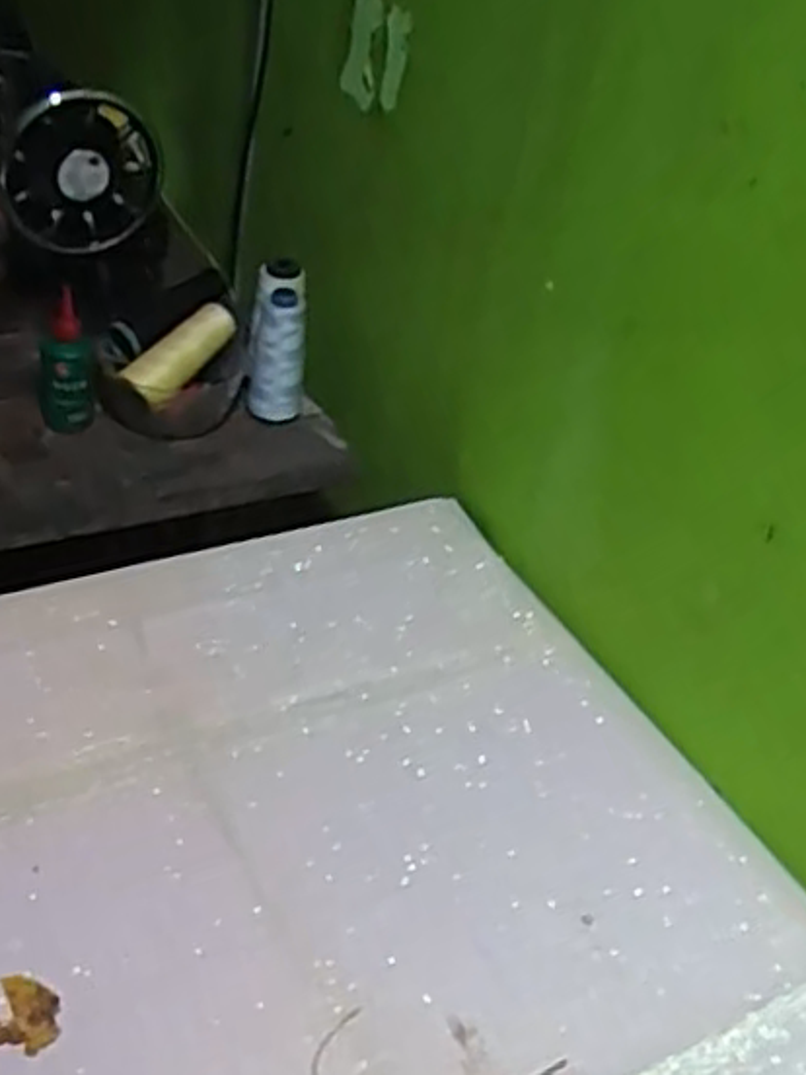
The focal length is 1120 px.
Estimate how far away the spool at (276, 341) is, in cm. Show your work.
Edges: (281, 259), (273, 424)
True size ≈ 14.0 cm
Size in the image = sqrt((281 - 273)^2 + (424 - 259)^2) = 165 px
Depth = focal length * true size / size in the image = 1120 * 14.0 / 165 = 95.0 cm
